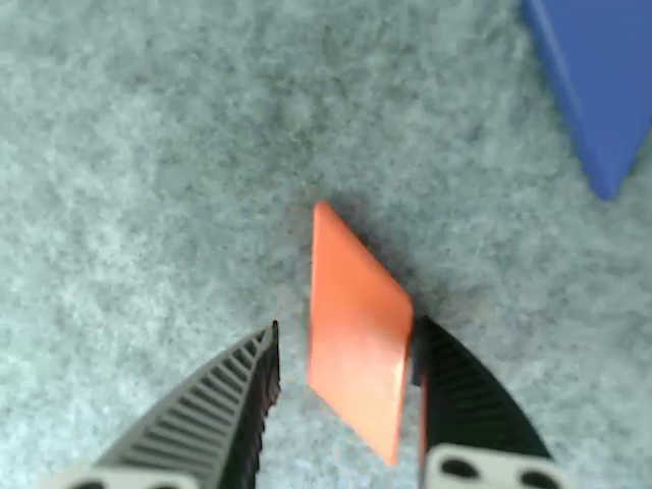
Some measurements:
The depth of the point at 633,230 is 10.5 centimeters.
From where the picture was taken, the point at 136,112 is about 10.9 centimeters away.
The distance from the camera to the point at 524,245 comes out to 10.9 centimeters.
The point at 639,92 has a depth from the camera of 9.1 centimeters.
Relative to the camera, the point at 543,76 sits at a depth of 9.6 centimeters.
The depth of the point at 513,201 is 10.6 centimeters.
The camera sees the point at 203,175 at a depth of 11.2 centimeters.
